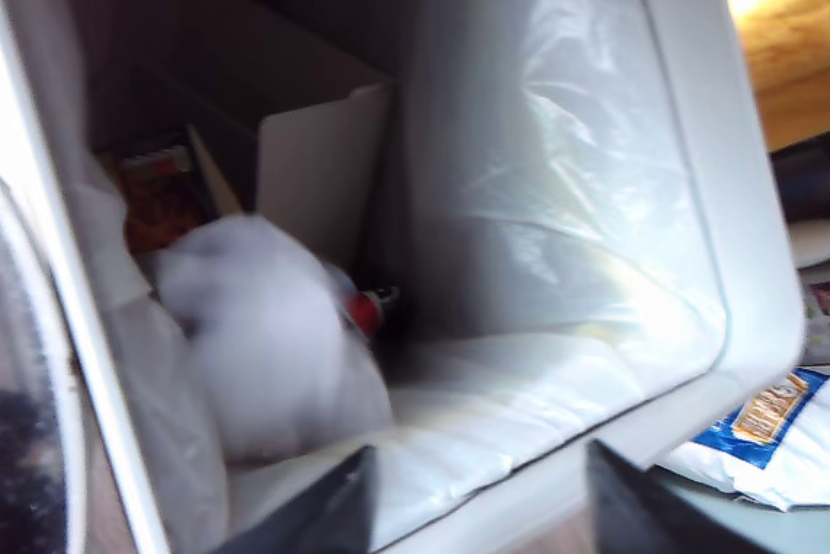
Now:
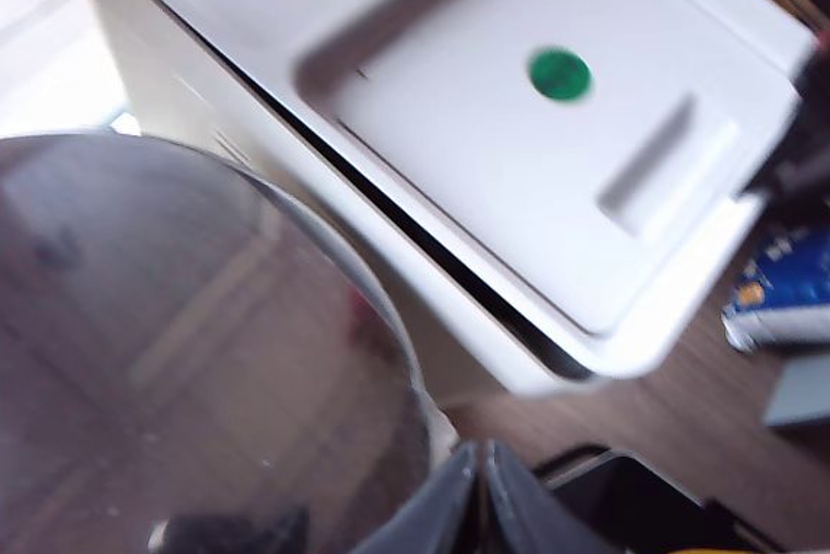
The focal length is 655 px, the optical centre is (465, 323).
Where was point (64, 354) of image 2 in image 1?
out of view
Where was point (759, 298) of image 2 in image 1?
hidden
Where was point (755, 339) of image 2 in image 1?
hidden
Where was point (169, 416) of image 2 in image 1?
out of view
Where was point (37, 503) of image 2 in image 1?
out of view
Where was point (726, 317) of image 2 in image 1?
hidden
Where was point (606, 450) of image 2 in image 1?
hidden
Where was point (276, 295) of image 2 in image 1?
out of view
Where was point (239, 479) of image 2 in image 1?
out of view
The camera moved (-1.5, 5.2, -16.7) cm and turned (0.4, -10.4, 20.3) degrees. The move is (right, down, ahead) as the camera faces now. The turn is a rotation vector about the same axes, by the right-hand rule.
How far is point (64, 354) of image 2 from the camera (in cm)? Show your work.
In image 1: out of view, so can't triangulate
Depth ≈ 26.3 cm
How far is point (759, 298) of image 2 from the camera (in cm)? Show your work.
In image 1: hidden, so can't triangulate
Depth ≈ 118.2 cm
